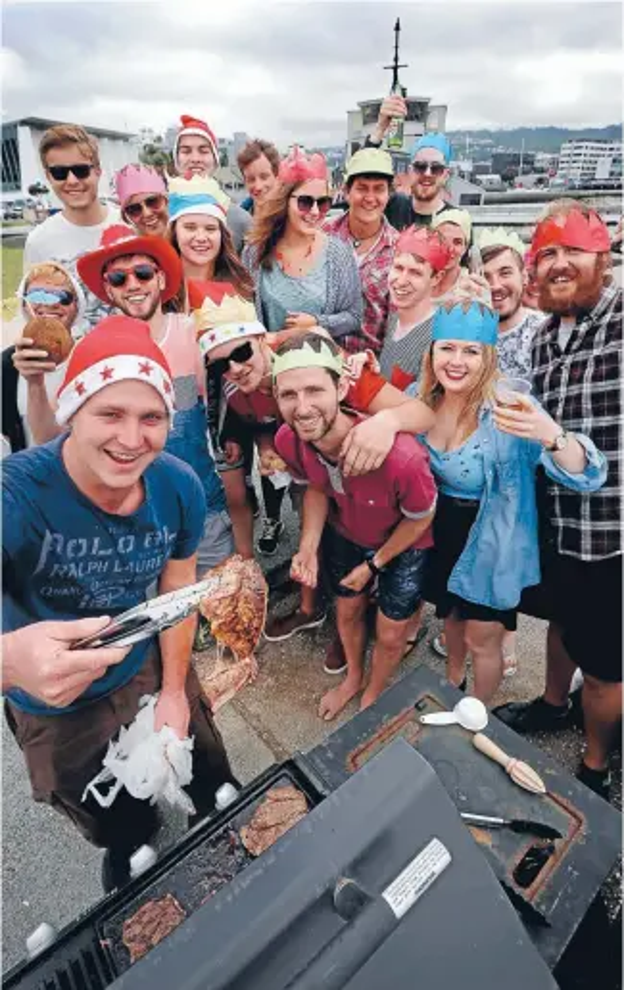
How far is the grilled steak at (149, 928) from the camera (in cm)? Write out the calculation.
Opposite edges: (124, 946), (178, 900)
True span ≈ 14.5 cm
Apparent span = √((178 - 124)² + (946 - 900)²) = 71 px
Focal length ≈ 560 px
Depth = focal length × true span / apparent span = 560 × 14.5 / 71 = 114.4 cm
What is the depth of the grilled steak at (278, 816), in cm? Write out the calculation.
Opposite edges: (242, 845), (301, 790)
True span ≈ 19.0 cm
Apparent span = √((301 - 242)² + (845 - 790)²) = 81 px
Depth = focal length × true span / apparent span = 560 × 19.0 / 81 = 131.4 cm
